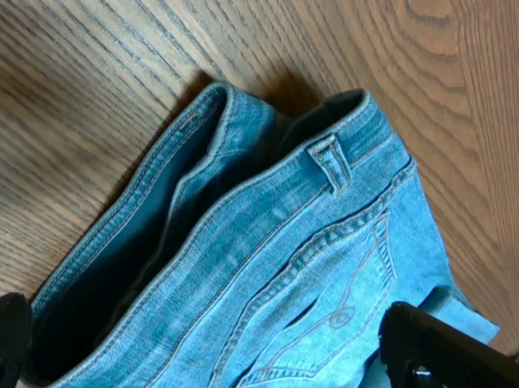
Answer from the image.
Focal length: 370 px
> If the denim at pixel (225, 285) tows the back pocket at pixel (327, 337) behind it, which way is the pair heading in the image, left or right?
left
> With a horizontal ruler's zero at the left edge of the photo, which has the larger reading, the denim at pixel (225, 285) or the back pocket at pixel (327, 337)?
the back pocket
